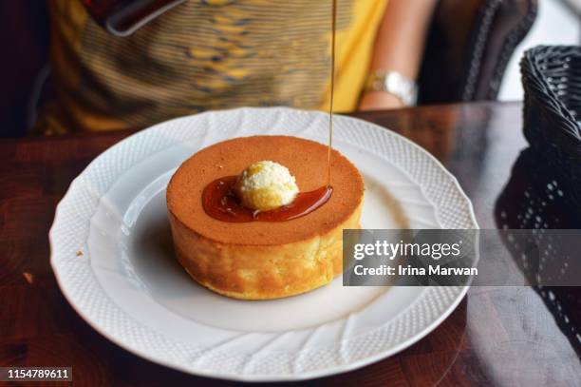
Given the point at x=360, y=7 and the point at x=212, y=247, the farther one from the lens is the point at x=360, y=7.
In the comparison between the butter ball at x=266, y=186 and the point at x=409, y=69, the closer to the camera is the butter ball at x=266, y=186.
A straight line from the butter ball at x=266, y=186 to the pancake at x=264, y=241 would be 3.6 centimeters long.
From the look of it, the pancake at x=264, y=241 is 60.0 centimeters from the camera.
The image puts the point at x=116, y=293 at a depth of 59.3 centimeters.
